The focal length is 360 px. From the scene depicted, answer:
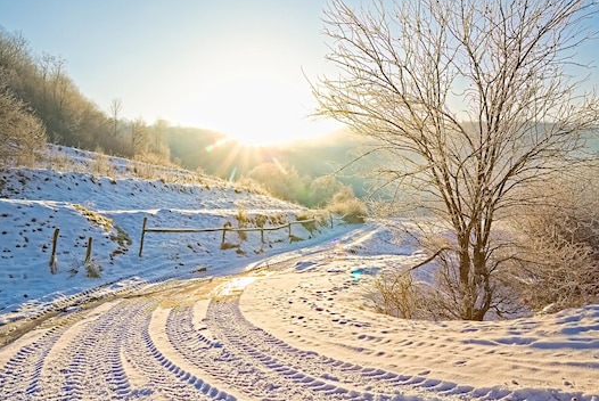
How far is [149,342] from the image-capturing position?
16.8 feet

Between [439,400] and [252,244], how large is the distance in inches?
668

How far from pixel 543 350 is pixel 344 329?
7.81ft

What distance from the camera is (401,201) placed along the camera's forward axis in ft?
23.3

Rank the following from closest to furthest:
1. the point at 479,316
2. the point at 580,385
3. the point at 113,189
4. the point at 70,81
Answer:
the point at 580,385 → the point at 479,316 → the point at 113,189 → the point at 70,81

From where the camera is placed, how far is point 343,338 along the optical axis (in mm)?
4699

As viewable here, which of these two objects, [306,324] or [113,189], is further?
[113,189]

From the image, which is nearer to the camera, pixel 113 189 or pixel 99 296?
pixel 99 296

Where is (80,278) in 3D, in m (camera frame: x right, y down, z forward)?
(-6.25, 2.21, 10.33)

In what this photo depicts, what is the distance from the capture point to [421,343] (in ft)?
13.8

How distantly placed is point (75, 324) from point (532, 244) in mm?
8721

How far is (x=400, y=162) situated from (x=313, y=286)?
3.74 m

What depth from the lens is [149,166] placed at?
28861mm

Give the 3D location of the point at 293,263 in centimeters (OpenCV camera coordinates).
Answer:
(-25, 251, 1442)

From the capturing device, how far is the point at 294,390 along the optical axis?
3.37 m

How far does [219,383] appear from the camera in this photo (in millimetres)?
3627

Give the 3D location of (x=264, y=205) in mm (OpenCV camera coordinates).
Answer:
(-2847, 395, 29420)

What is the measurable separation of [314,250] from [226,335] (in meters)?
13.9

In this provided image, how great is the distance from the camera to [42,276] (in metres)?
9.89

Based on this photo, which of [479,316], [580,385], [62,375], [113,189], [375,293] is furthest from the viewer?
[113,189]

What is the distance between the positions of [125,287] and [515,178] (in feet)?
31.9

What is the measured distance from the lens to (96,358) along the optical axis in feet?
15.1
